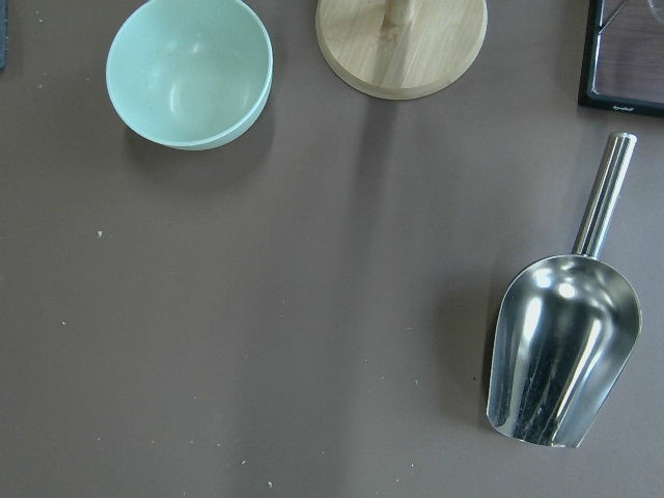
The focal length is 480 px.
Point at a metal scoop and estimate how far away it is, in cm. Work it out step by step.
Location: (568, 327)
Edges: (529, 267), (640, 317)
Span in the image = √((640 − 529)² + (317 − 267)²) = 122 px
Physical span ≈ 8.3 cm
Depth = focal length × physical span / span in the image = 480 × 8.3 / 122 = 32.7 cm
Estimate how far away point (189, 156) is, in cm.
42.7
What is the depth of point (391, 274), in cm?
39.8
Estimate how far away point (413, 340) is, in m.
0.389
